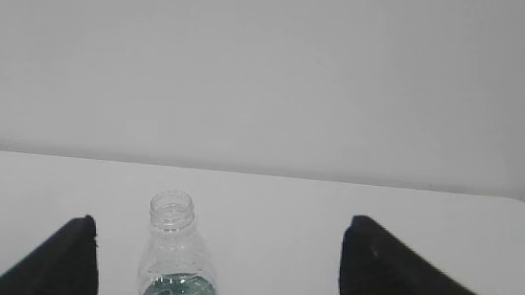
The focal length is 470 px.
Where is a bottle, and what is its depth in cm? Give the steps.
Location: (176, 275)
Opposite edges: (138, 289), (215, 283)
Size in pixels = √((215 - 138)² + (289 - 283)²) = 77 px
Real size ≈ 5.5 cm
Depth = focal length × real size / size in pixels = 470 × 5.5 / 77 = 33.6 cm
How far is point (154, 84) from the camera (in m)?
0.618
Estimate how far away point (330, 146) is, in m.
0.622
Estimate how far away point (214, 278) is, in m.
0.349
